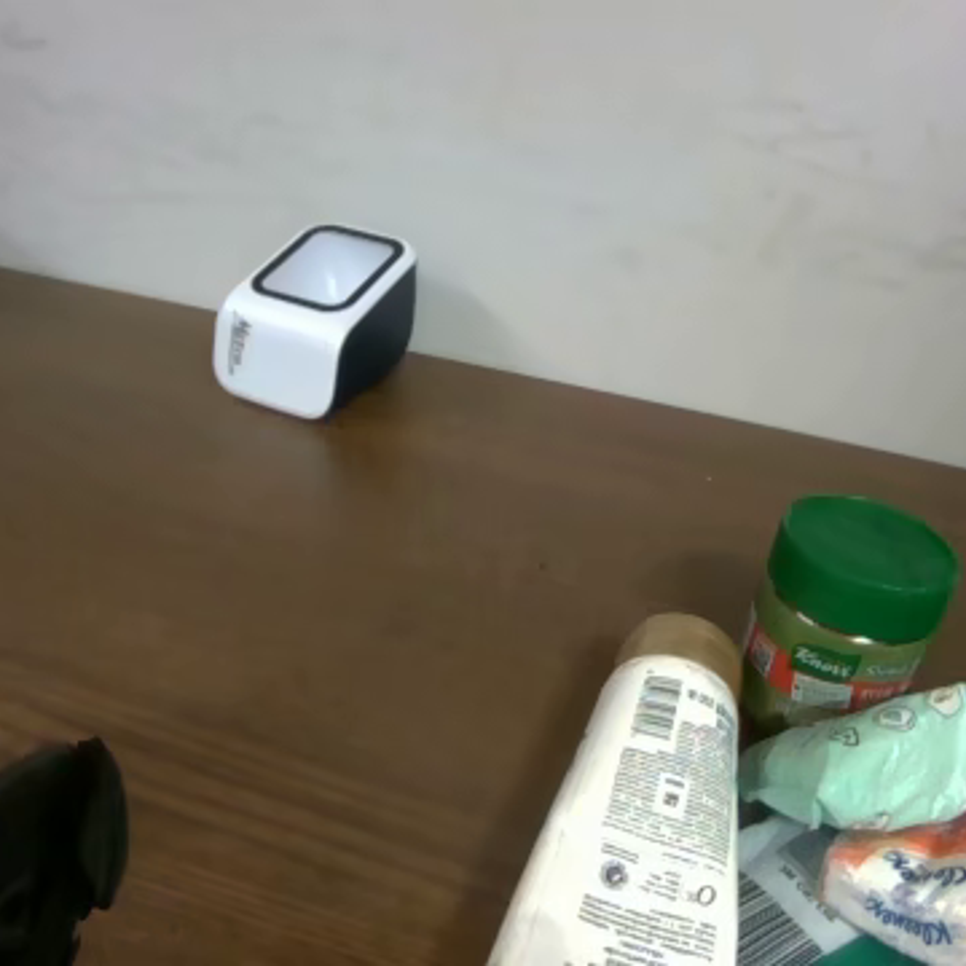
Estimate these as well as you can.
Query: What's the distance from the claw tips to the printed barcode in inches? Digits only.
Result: 7.9
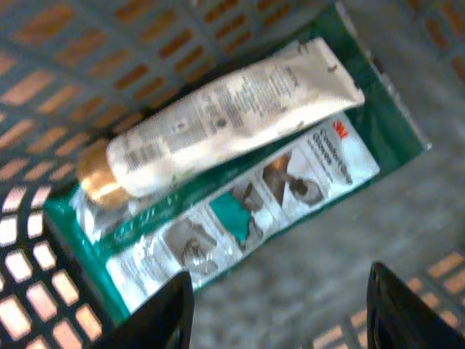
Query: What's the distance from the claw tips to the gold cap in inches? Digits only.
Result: 7.2
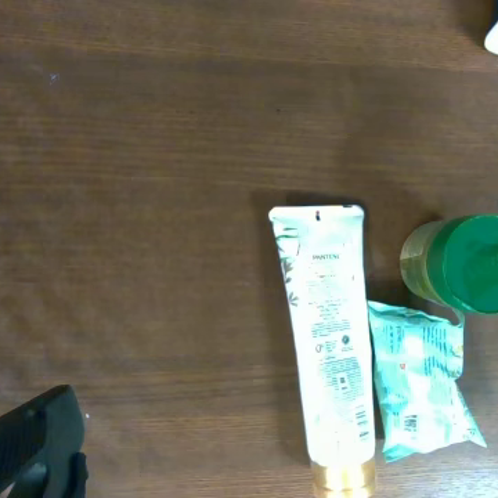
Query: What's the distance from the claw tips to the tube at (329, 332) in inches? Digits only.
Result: 9.2
